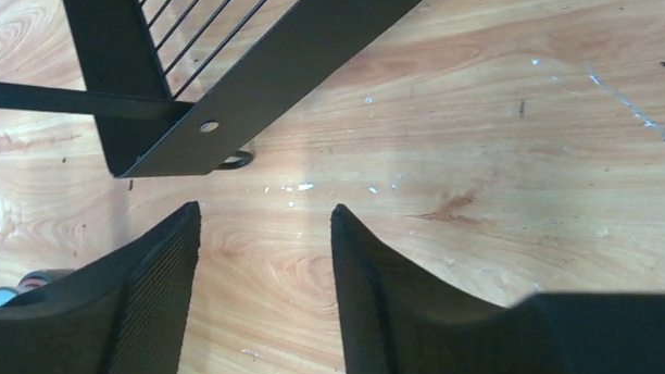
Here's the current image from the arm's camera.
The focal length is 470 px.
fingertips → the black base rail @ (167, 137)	65 millimetres
